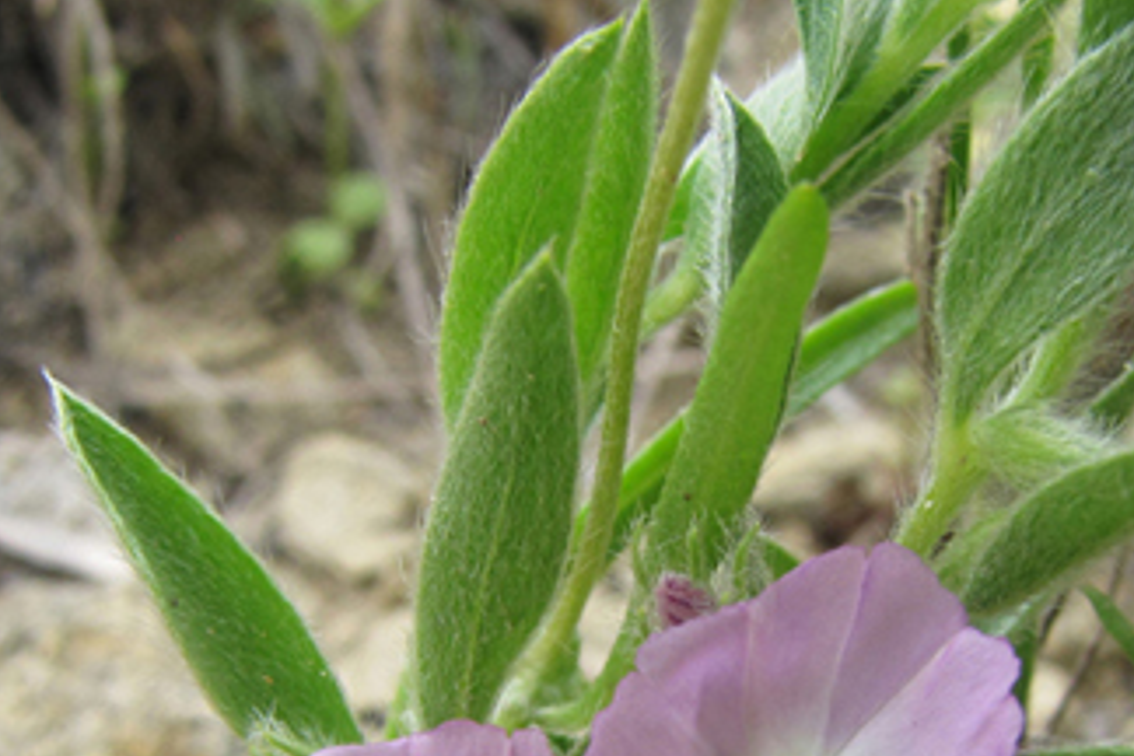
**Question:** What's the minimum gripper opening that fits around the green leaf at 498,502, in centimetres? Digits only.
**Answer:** 0.8

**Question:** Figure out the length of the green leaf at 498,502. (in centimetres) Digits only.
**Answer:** 2.7

